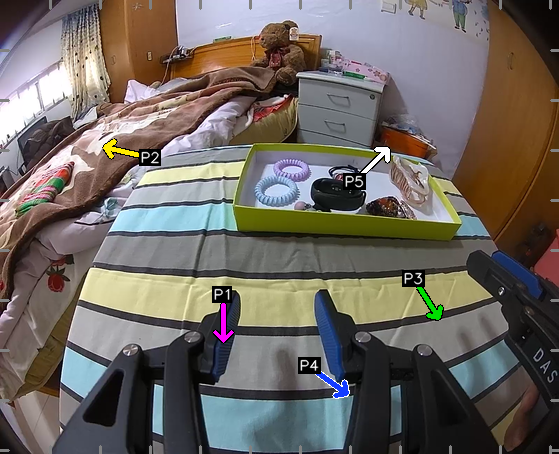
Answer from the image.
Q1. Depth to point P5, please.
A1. 37.2 in.

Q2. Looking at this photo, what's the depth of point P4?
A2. 4.8 in.

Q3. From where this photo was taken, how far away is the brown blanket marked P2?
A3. 20.4 in.

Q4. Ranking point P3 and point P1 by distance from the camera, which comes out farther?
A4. Point P3.

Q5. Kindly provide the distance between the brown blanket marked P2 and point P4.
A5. 34.5 in.

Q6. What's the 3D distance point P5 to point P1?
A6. 46.4 in.

